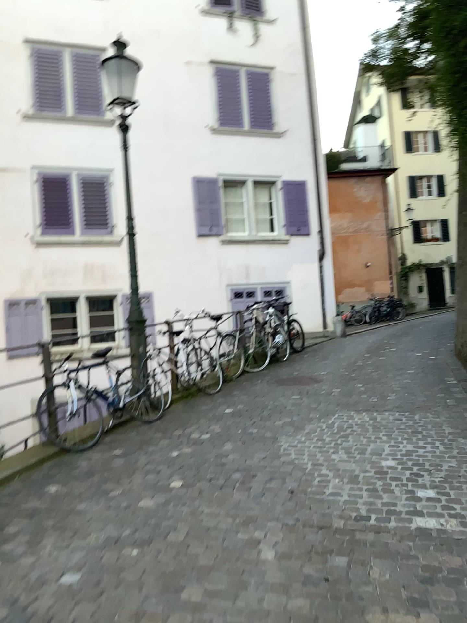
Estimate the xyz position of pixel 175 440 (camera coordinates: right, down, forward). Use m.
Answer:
(-0.51, 1.20, 4.59)

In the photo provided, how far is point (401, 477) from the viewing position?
3477 millimetres

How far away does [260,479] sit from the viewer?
3.58 m

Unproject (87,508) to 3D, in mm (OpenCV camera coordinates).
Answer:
(-903, 1270, 3242)

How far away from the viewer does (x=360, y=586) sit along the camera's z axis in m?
2.29

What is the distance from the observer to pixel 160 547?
270cm

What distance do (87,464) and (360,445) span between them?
2.15m

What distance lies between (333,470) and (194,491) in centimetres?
100

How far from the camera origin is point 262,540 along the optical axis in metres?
2.73

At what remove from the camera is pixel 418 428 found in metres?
4.49

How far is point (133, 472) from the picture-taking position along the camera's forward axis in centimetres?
386

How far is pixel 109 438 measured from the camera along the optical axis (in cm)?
475

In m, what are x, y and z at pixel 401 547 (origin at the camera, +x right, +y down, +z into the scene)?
(0.84, 1.21, 2.60)

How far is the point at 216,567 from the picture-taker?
2.49 meters

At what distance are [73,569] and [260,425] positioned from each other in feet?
8.37
